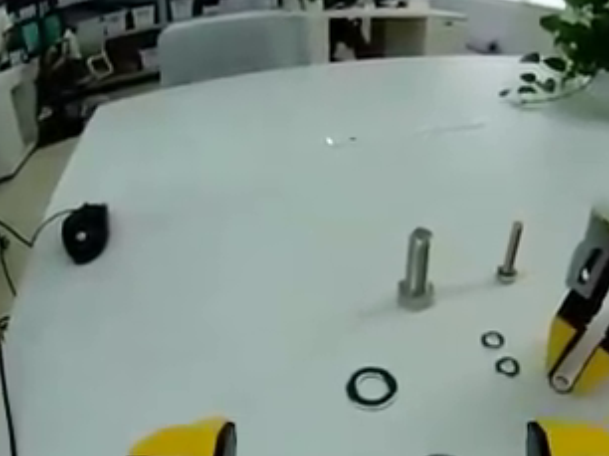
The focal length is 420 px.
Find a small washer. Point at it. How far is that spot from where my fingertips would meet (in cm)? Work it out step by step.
Where the fingertips would meet: pixel (380, 438), depth ≈ 11.6 cm
Small washer: pixel (381, 373), depth ≈ 29.5 cm
Forward = object depth - fingertip depth = 29.5 - 11.6 = 17.9 cm
Right of the fingertips ≈ 0.6 cm
Down from the fingertips ≈ 3.8 cm
Distance = √(forward² + right² + down²) = √(17.9² + 0.6² + 3.8²) = 18.3 cm
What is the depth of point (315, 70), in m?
1.087
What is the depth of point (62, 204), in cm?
49.9
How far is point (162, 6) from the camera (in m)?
3.685
